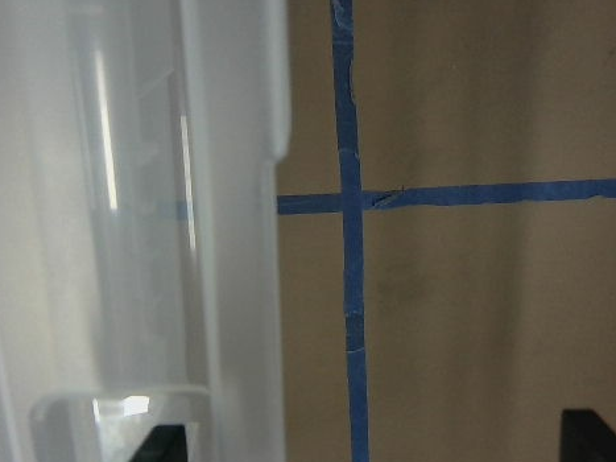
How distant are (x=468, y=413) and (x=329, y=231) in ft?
0.44

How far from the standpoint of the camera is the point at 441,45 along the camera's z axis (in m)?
0.28

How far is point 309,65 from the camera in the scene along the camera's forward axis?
0.931 ft

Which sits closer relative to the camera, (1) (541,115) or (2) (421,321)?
(1) (541,115)

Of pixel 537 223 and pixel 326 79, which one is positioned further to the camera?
pixel 537 223

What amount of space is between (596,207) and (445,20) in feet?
0.40

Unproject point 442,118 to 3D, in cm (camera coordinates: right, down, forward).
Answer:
(6.4, -5.4, 29.1)

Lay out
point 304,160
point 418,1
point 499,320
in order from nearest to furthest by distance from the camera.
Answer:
point 418,1 → point 304,160 → point 499,320

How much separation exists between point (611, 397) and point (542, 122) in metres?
0.16

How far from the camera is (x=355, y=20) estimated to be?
0.28 metres

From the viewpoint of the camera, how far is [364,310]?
0.33 meters

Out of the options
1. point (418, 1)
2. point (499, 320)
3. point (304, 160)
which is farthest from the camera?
point (499, 320)

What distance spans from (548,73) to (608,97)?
3.2 cm

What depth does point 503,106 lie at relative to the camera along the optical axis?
0.29m

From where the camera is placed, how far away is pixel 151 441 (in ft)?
0.45

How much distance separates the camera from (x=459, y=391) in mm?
341

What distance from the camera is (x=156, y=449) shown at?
132 mm

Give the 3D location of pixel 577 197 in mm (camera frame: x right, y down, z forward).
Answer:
(134, -17, 302)

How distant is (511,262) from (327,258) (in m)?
0.09

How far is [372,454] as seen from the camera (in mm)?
356

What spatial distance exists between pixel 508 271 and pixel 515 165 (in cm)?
5.6

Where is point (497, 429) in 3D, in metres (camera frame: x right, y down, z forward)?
(0.107, 0.112, 0.349)

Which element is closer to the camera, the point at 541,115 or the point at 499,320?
the point at 541,115
